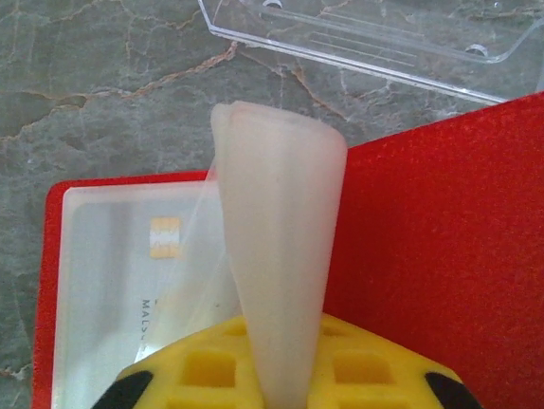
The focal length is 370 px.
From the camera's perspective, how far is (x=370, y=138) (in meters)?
0.105

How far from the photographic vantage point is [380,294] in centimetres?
9.2

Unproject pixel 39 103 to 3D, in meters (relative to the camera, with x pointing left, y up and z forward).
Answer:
(0.080, 0.034, 0.128)

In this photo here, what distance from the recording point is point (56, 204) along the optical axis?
0.399 feet

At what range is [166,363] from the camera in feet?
0.225

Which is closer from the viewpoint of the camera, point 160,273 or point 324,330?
point 324,330

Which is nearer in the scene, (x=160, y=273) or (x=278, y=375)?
(x=278, y=375)

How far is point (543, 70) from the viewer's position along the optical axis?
0.318 ft

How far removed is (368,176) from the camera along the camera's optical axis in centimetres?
9.6

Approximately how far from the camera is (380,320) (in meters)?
0.092

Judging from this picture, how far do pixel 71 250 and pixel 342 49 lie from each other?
0.104 m

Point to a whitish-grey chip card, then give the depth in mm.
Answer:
(122, 271), 115 mm

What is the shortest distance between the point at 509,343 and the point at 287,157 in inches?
2.79

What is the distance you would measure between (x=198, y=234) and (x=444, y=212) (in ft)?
0.224

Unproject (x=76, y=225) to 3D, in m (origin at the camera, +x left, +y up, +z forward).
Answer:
(0.062, -0.007, 0.119)

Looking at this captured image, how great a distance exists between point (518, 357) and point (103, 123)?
0.134 m

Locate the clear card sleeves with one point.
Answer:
[279, 214]

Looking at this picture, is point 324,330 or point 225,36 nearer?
point 324,330

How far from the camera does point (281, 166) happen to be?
6.1 cm
